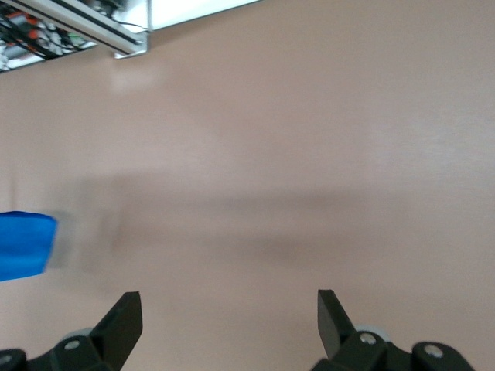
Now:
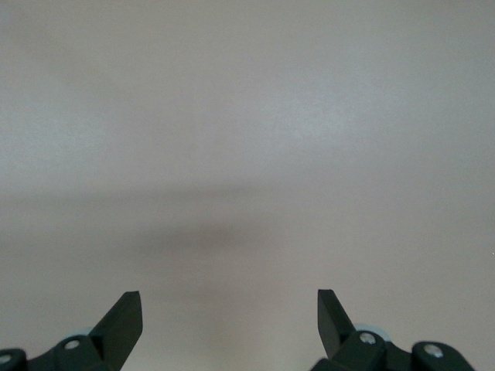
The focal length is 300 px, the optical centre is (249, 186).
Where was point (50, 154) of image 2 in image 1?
[194, 213]
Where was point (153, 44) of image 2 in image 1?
[315, 89]
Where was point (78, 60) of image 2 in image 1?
[229, 113]
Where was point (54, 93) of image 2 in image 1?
[202, 148]
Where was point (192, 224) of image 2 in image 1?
[355, 317]
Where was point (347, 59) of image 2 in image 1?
out of view
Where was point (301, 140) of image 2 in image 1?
out of view
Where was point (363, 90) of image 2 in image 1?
out of view
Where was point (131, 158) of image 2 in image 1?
[281, 225]
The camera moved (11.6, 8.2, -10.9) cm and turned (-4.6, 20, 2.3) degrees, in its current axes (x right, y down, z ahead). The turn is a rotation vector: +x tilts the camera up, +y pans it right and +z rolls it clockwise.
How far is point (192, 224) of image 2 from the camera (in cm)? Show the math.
In image 1: (355, 317)
Lens distortion: small
With the camera's turn undone = (355, 317) rotated by (4.6, -20, -2.3) degrees = (249, 280)
Shift in x = 249 - 192 = 57 px
Pixels from centre = 249 - 249 = 0 px
Depth = (focal length * move right - pixels from centre * move ahead) / shift = (300 * 11.6 - 0 * (-10.9)) / 57 = (3480 - 0) / 57 = 3480 / 57 = 61.1 cm
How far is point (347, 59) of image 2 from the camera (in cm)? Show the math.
In image 1: out of view, so can't triangulate
Depth by eye ~ 54.7 cm
